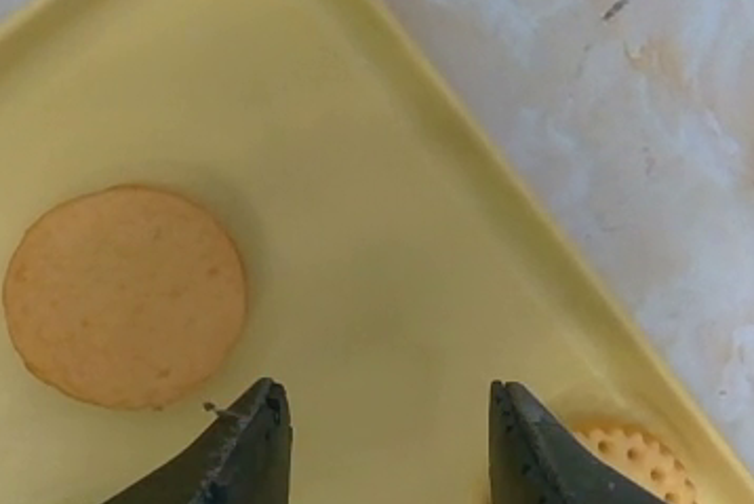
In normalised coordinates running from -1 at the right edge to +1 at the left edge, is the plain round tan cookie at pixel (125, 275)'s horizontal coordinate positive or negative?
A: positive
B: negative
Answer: A
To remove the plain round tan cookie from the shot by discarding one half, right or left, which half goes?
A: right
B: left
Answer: B
